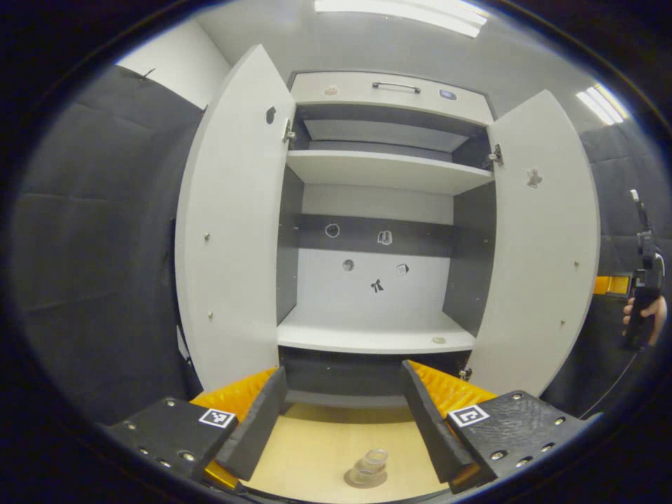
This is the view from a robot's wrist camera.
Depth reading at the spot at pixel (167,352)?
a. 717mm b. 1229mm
a
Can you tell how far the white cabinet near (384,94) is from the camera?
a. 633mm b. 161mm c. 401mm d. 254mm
c
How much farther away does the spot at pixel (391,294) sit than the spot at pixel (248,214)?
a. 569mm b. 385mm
b
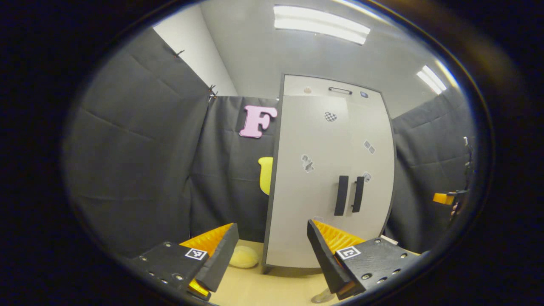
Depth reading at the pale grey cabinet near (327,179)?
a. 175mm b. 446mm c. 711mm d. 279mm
b
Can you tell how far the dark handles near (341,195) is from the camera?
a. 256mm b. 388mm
b
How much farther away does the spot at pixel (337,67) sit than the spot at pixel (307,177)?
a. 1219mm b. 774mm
a
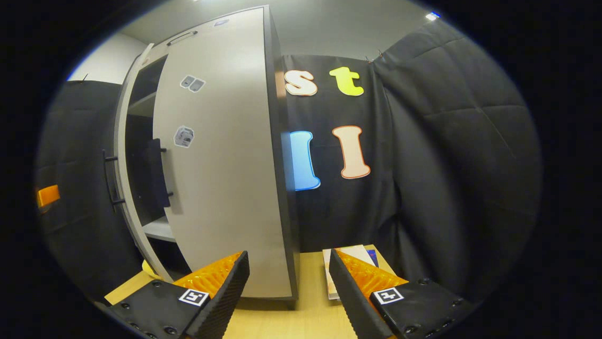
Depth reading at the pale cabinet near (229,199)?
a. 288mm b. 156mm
a
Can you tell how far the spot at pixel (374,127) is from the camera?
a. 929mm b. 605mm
a
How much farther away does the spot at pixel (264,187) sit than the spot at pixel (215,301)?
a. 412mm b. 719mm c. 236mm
c
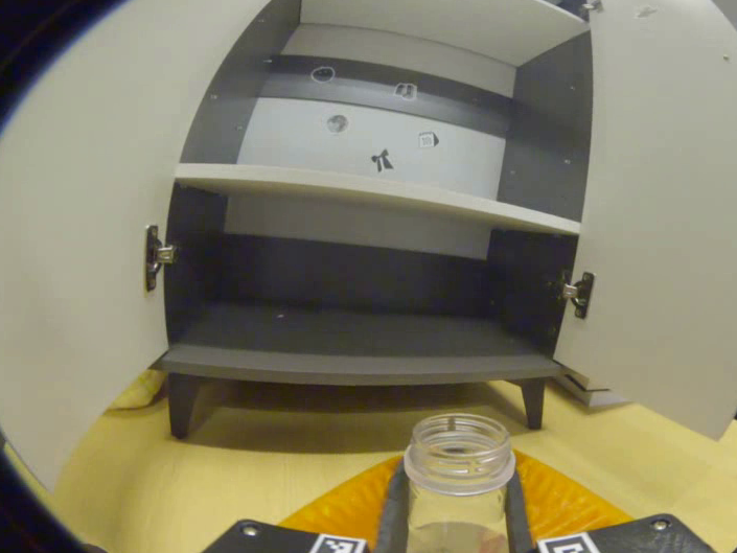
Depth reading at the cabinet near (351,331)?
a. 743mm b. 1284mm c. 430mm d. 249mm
c
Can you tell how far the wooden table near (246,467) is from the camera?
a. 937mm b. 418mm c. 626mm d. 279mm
d
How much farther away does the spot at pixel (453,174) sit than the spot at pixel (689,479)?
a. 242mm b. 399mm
b
